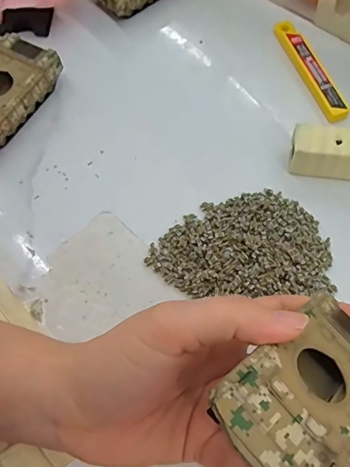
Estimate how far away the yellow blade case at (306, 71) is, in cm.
34.0
